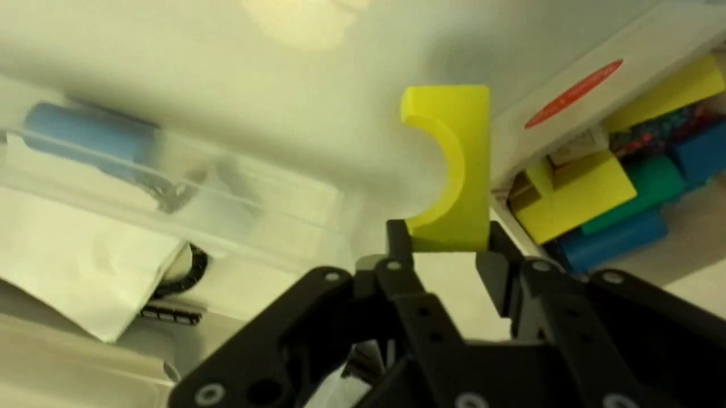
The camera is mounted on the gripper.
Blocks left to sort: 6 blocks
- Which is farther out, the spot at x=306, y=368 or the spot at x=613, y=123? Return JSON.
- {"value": "spot at x=613, y=123"}
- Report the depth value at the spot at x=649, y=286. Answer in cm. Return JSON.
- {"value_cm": 11.7}
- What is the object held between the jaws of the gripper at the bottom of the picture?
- It is a yellow block with a curved, arch-shaped cutout.
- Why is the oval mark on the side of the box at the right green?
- The oval mark is red, not green.
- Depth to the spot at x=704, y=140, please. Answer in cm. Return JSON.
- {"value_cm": 23.5}
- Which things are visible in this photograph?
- The photograph shows a black gripper, several coloured blocks, a box with a red oval mark, a clear plastic container, a blue cylindrical object, and a white sheet or pouch.
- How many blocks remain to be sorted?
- There are 6 blocks left to sort.
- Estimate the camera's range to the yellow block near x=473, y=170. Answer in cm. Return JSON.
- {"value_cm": 15.2}
